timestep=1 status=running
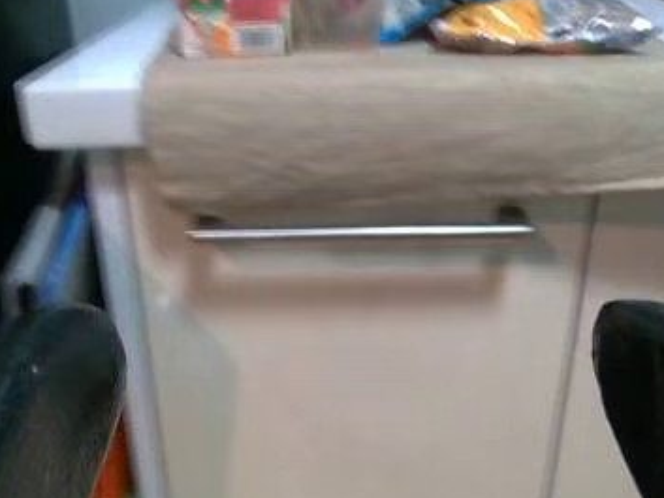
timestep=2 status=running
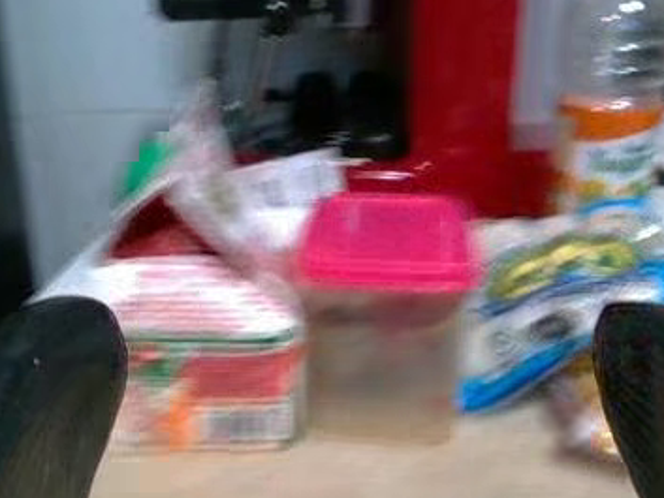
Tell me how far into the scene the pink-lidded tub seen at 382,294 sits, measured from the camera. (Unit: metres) 0.257
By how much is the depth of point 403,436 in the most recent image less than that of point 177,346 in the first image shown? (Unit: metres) 0.234
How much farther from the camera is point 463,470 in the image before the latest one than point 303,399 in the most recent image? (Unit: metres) 0.285
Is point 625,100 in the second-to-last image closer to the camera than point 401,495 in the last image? No.
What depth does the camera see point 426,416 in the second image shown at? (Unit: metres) 0.275
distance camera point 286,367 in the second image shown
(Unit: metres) 0.259
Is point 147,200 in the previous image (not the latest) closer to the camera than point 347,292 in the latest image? No.
